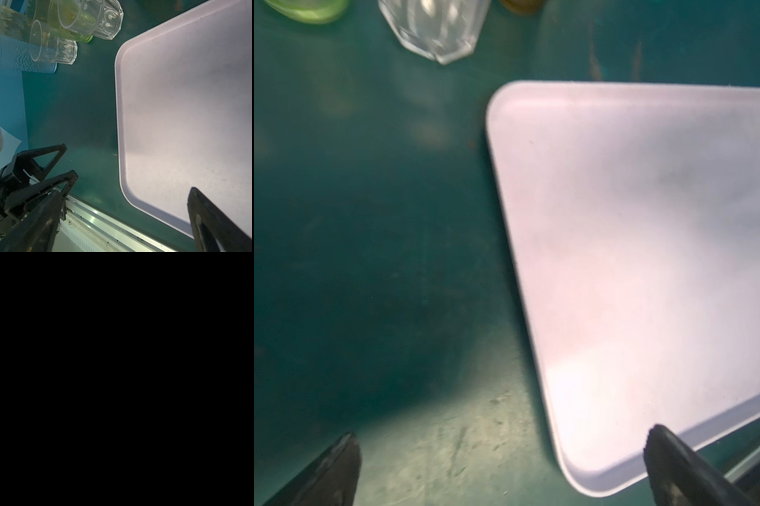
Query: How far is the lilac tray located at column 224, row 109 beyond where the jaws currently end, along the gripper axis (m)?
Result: 0.088
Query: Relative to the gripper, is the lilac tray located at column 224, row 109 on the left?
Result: No.
